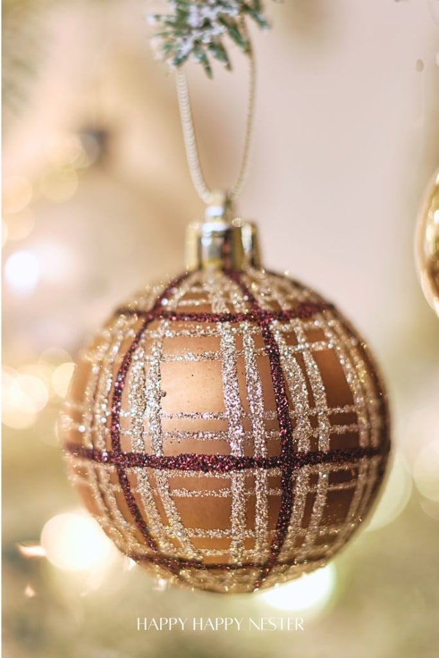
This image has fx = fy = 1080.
Would you mind estimating how wide the gold ornament cap at (222,240) is?
Answer:
approximately 0.015 metres
What depth does the camera see the white cord loop at (193,138) at?
Answer:
approximately 0.218 metres
Find the real distance, not the image one, between the gold ornament cap at (222,240) and the white cord loop at (193,138).
Answer:
approximately 0.029 metres
Looking at this photo, what's the depth of the gold ornament at (227,421)?
Answer:
approximately 0.177 metres
How wide is the gold ornament at (227,421), so I know how far to open the claw?
Answer:
approximately 0.055 metres
Teleop here, how wide is the white cord loop at (193,138) so I can set the jaws?
Answer:
approximately 0.014 metres
